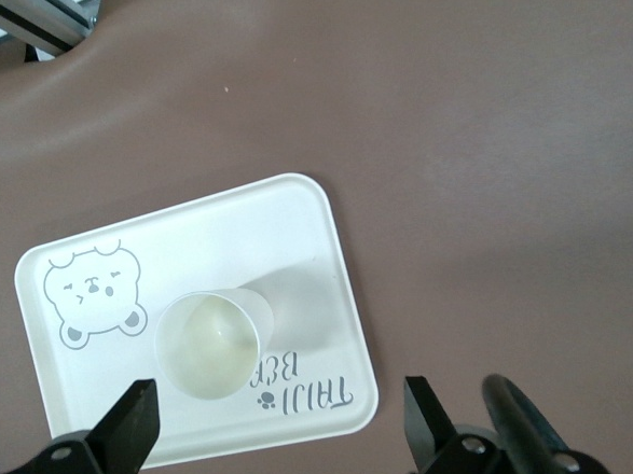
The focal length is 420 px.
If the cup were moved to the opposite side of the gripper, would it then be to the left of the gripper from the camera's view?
no
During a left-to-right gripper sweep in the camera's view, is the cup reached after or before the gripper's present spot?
before
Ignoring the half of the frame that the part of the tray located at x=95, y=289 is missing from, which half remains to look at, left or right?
left
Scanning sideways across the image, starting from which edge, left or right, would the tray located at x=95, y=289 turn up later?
right
